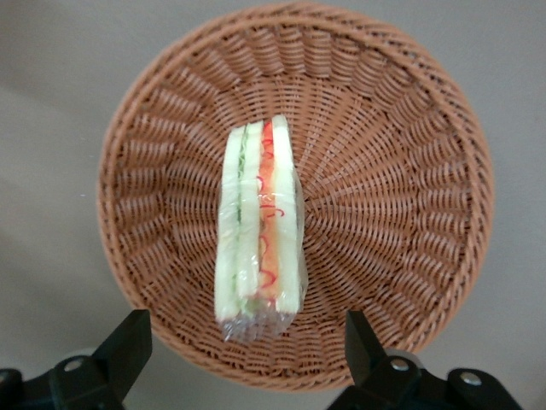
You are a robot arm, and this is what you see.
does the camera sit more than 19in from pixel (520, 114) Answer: No
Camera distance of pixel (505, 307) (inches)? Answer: Approx. 12.0in
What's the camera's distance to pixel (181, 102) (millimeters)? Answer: Approx. 260mm
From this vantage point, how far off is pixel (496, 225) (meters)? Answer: Approx. 0.291m
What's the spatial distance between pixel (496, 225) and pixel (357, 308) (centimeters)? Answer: Approx. 14.2cm
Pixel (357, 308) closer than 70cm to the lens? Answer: Yes
